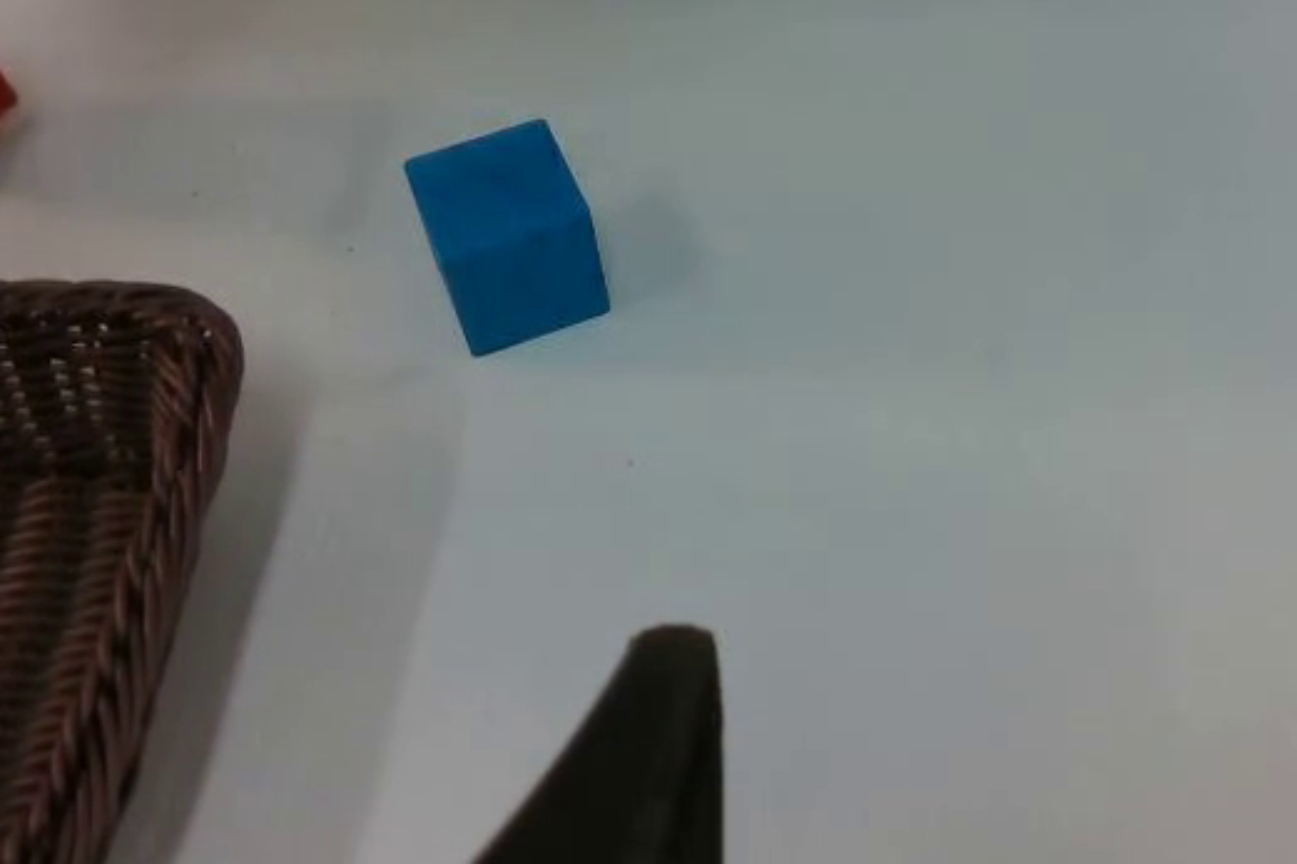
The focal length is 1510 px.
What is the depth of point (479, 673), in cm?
42.8
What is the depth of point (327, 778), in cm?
41.1
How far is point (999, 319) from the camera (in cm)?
50.5
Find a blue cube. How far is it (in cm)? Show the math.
Location: (504, 210)
Opposite edges: (480, 138), (544, 332)
Size in the image = √((544 − 480)² + (332 − 138)²) = 204 px
Real size ≈ 6.7 cm
Distance from the camera = focal length × real size / size in the image = 1510 × 6.7 / 204 = 49.6 cm
